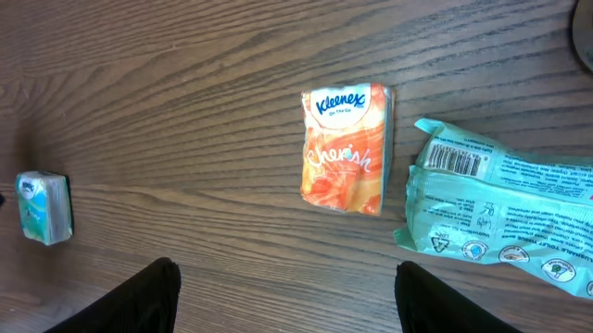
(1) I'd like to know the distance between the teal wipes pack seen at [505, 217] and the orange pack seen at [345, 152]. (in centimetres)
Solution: 8.8 cm
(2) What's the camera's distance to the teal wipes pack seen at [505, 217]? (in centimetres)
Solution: 15.1 cm
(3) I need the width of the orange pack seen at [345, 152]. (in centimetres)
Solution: 5.3 cm
